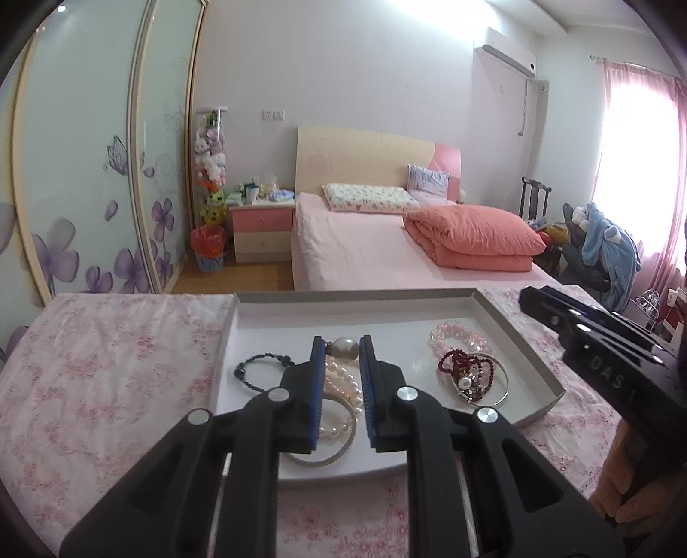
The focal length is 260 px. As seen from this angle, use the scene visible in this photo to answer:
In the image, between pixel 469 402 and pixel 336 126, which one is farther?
pixel 336 126

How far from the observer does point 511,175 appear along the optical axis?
2394 millimetres

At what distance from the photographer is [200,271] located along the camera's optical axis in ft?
5.733

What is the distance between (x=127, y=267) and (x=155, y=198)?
48.7 centimetres

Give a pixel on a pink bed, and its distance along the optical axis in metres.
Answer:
[365,249], 1.256 metres

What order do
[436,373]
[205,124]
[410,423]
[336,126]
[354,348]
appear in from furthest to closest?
[336,126], [205,124], [436,373], [354,348], [410,423]

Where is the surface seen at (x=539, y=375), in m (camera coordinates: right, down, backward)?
(0.221, 0.107, -0.220)

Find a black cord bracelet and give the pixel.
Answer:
(257, 374)

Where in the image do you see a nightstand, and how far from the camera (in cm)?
(261, 228), 179.9 cm

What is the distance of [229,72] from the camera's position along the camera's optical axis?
142.8cm

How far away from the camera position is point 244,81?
1.506 metres

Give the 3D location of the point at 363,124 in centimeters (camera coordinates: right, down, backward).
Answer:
(16.6, -127.5, -189.0)

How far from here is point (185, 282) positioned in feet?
5.277

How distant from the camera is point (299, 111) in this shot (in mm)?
1740

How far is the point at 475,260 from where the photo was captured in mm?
1155

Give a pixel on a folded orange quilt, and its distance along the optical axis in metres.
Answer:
(472, 236), 1.097 metres

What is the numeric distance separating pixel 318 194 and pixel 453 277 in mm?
1316

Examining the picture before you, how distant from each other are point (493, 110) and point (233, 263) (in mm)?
2873

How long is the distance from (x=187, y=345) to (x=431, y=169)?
2.343 meters

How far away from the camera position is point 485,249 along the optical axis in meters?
1.114

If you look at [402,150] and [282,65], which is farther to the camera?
[402,150]

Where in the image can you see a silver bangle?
(326, 462)

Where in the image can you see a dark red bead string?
(454, 365)
